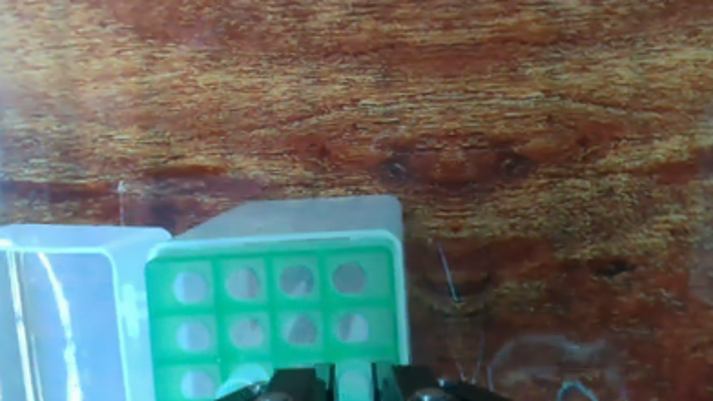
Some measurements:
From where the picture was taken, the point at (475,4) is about 38.7 cm away.
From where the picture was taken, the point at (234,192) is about 40.7 cm away.
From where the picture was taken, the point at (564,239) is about 40.0 cm away.
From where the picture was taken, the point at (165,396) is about 28.2 cm away.
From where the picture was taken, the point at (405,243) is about 40.5 cm away.
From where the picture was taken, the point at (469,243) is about 40.4 cm away.
